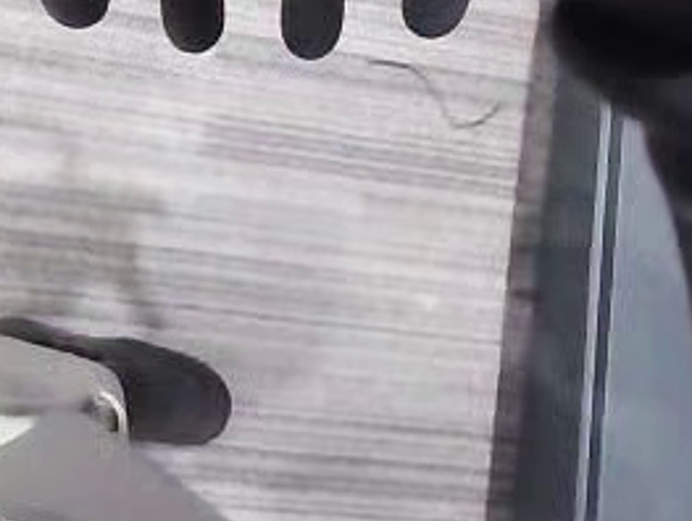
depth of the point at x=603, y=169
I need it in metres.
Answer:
Somewhere near 0.547m.
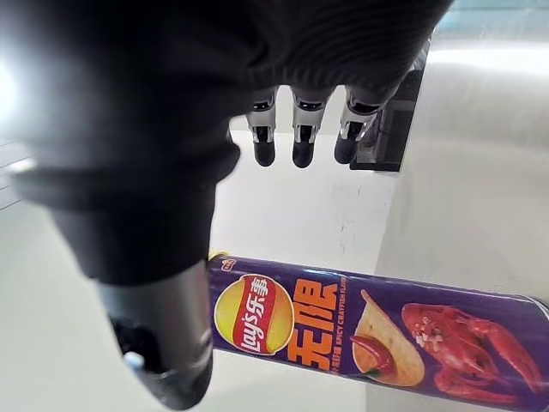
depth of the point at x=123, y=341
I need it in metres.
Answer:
Somewhere near 0.072m.
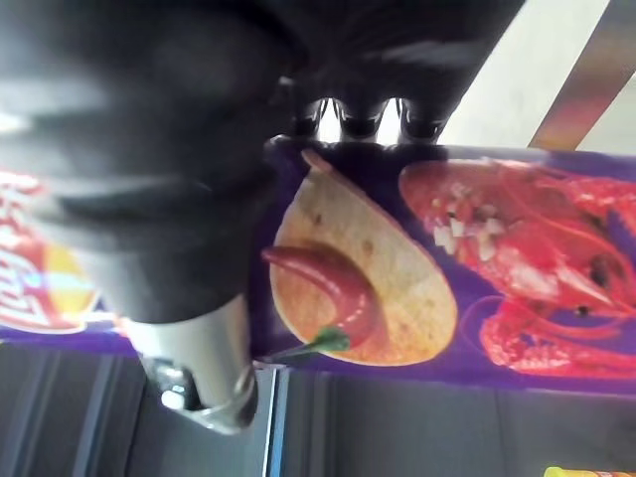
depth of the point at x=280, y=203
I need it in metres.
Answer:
Somewhere near 0.080m.
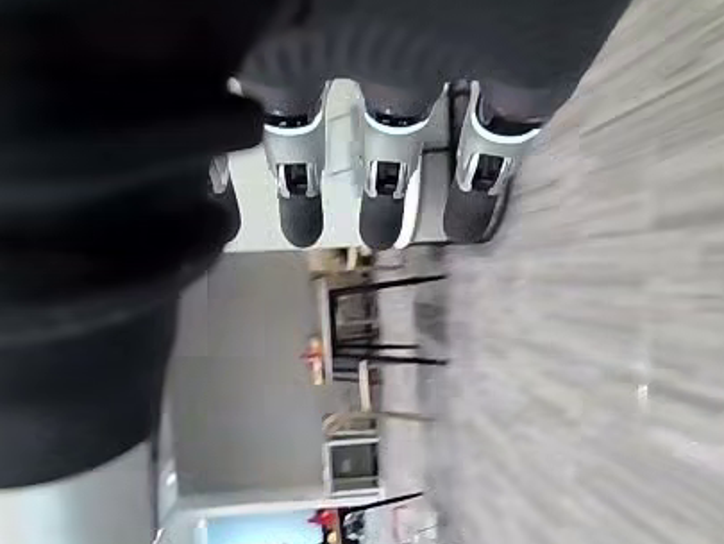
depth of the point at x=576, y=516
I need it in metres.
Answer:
Somewhere near 1.405m.
